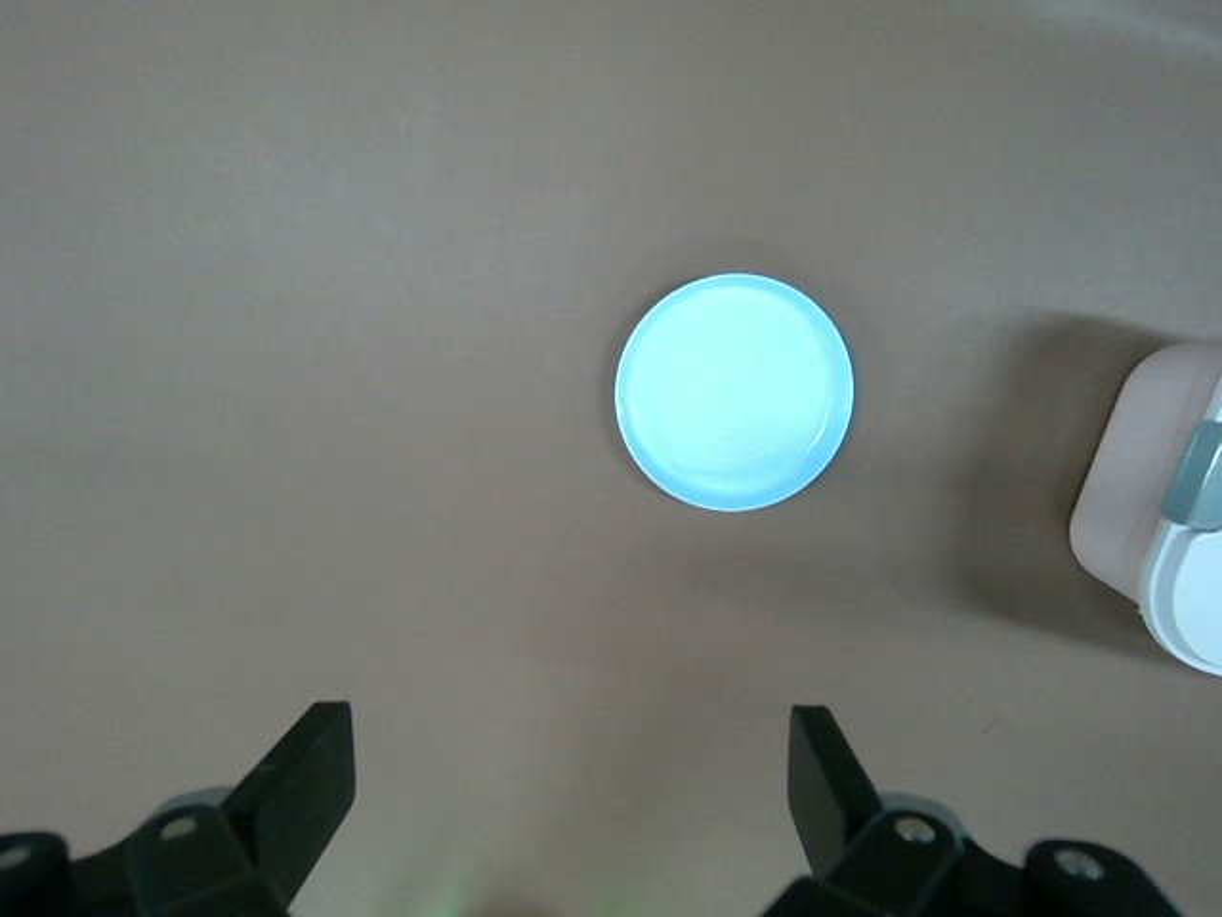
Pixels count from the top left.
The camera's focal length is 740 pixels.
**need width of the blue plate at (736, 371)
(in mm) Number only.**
185

